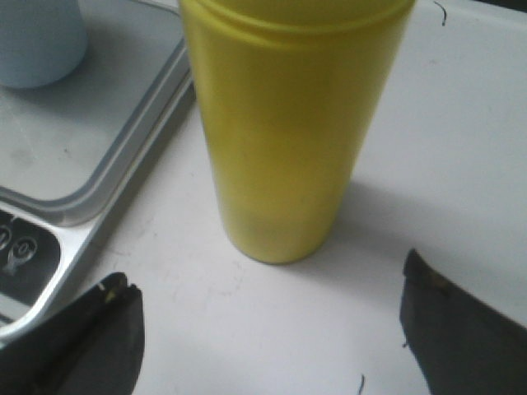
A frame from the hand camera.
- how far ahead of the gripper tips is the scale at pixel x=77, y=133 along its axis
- 105 mm
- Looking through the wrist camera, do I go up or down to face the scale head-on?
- up
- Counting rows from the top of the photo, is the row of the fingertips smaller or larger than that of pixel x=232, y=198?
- larger
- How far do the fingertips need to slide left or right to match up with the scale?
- left by 97 mm
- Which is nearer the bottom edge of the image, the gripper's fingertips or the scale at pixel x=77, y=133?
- the gripper's fingertips
